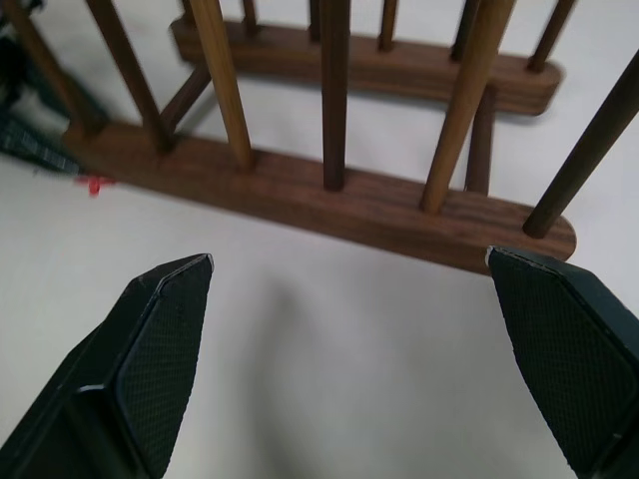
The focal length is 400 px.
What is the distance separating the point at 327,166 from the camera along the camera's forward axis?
5.82 inches

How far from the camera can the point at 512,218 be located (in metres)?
0.14

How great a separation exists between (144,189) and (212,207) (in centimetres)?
3.7

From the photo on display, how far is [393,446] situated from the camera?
114mm

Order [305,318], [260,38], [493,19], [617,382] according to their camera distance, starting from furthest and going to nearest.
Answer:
[260,38] → [305,318] → [493,19] → [617,382]

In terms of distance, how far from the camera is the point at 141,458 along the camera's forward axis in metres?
0.06

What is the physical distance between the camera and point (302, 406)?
0.12 m

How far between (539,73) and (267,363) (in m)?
0.19

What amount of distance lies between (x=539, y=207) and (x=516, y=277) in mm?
59

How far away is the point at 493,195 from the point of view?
0.18m

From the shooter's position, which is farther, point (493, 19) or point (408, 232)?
point (408, 232)

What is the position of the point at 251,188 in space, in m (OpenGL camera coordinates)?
(-0.026, 0.021, -0.162)

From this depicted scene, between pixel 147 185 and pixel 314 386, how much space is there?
0.395 feet

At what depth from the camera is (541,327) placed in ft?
0.26

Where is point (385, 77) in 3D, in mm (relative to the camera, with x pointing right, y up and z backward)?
(39, 87, -211)

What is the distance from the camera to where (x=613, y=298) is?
0.07 m

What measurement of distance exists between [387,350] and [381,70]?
5.89 inches

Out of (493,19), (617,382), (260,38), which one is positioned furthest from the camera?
(260,38)

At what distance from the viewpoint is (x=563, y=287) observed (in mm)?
72

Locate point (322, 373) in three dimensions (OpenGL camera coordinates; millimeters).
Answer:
(3, -45, -130)

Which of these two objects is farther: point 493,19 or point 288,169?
point 288,169

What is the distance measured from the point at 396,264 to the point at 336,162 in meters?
0.05

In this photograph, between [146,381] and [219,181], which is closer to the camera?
[146,381]
